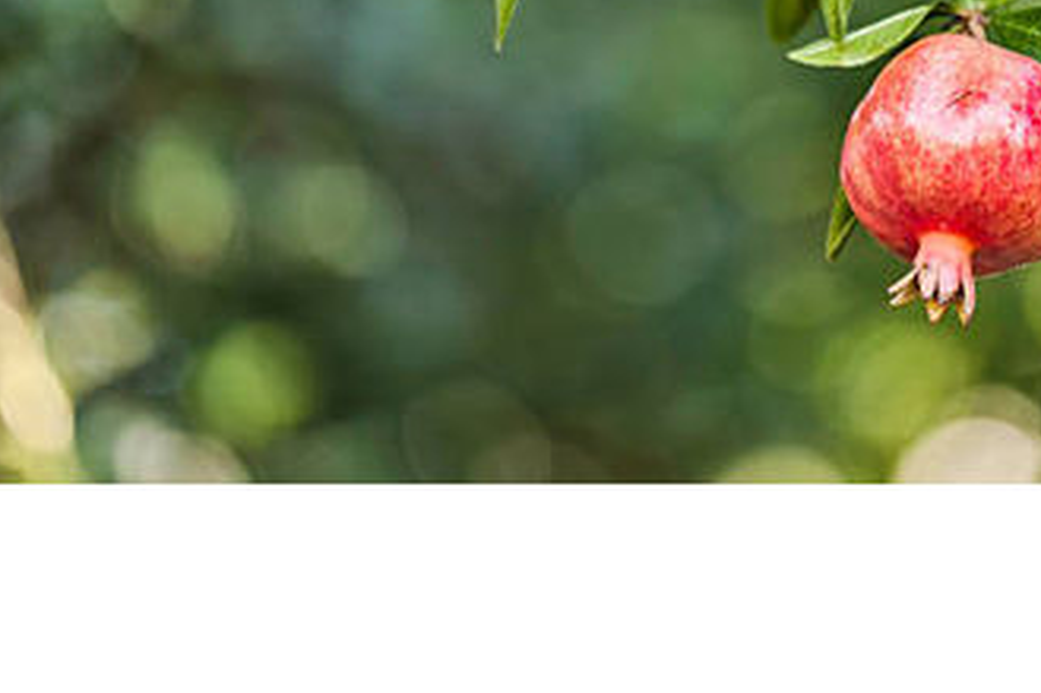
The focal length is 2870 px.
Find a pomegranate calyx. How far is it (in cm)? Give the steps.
Location: (938, 276)
Opposite edges: (925, 311), (963, 238)
Span in pixels = √((963 − 925)² + (311 − 238)²) = 82 px
Actual span ≈ 2.5 cm
Distance = focal length × actual span / span in pixels = 2870 × 2.5 / 82 = 87.5 cm
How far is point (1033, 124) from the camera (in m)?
0.873
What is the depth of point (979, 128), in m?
0.870
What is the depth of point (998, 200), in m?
0.867
